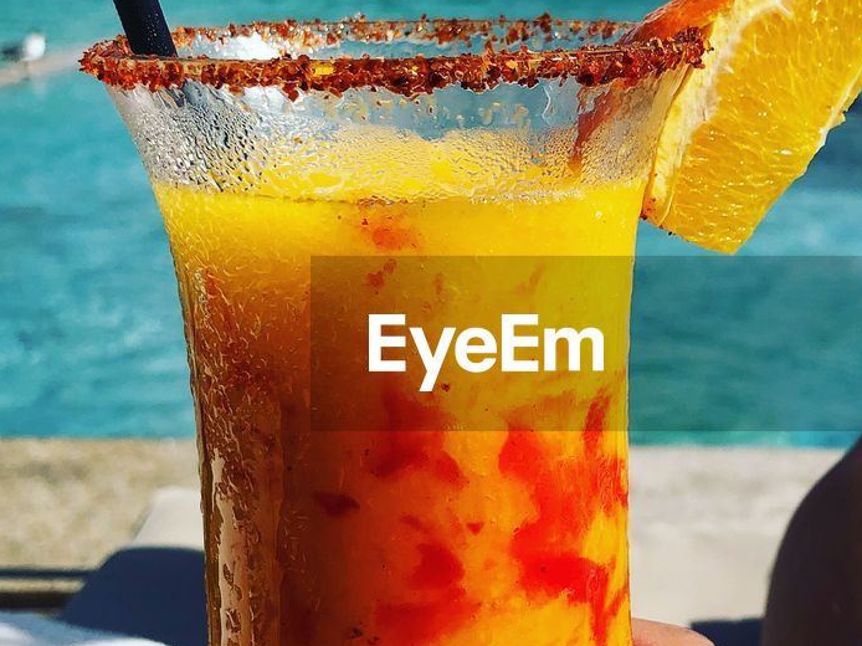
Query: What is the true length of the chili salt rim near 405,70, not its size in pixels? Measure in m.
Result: approx. 0.07 metres
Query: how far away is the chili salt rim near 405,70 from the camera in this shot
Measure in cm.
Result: approx. 25 centimetres
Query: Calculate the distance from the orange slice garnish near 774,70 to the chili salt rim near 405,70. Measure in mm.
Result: approx. 77 millimetres
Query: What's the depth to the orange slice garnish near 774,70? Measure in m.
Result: approx. 0.31 metres
